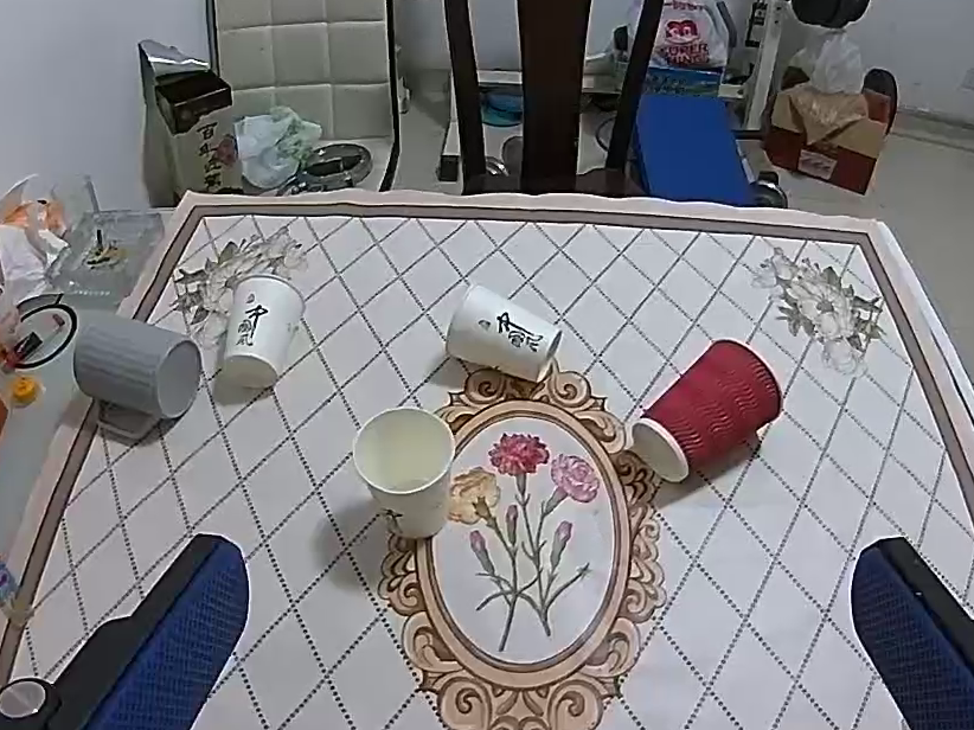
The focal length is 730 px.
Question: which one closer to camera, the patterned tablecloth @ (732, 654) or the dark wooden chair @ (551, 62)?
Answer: The patterned tablecloth

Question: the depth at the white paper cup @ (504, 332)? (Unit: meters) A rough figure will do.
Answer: About 0.65 m

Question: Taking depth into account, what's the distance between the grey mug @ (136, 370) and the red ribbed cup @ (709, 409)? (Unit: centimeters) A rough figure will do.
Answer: About 49 cm

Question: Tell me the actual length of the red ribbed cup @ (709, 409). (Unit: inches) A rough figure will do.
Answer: About 5 in

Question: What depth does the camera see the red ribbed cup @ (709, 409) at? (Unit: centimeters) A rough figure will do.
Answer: About 58 cm

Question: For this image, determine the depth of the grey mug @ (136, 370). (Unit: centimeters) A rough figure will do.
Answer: About 57 cm

